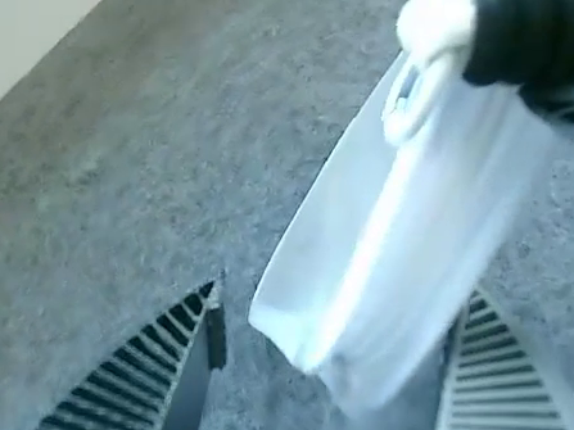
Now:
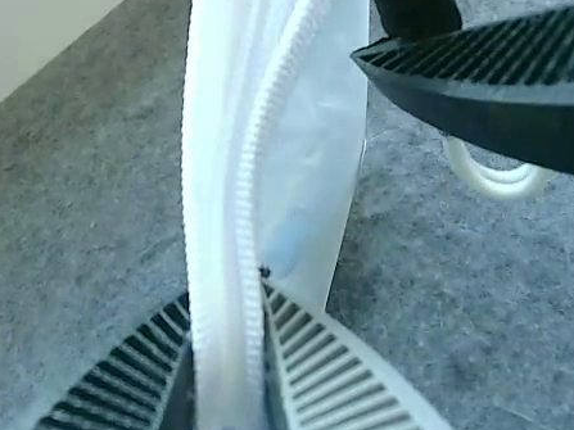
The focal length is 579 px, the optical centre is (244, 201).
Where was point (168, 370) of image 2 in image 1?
on the gripper
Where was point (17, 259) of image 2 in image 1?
out of view
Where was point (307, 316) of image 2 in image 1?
on the gripper
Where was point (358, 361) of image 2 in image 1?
on the gripper
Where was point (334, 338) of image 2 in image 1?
on the gripper
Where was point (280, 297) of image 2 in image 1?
on the gripper
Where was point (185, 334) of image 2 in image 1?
on the gripper
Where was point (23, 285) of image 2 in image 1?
out of view
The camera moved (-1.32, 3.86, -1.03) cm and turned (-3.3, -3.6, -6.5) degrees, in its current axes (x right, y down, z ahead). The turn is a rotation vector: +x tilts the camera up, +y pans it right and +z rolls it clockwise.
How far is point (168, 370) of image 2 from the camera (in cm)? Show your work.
Same point in image 1: it moves with the camera, so can't triangulate
Depth ≈ 9.9 cm
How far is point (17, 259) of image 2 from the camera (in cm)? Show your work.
Same point in image 1: out of view, so can't triangulate
Depth ≈ 37.2 cm
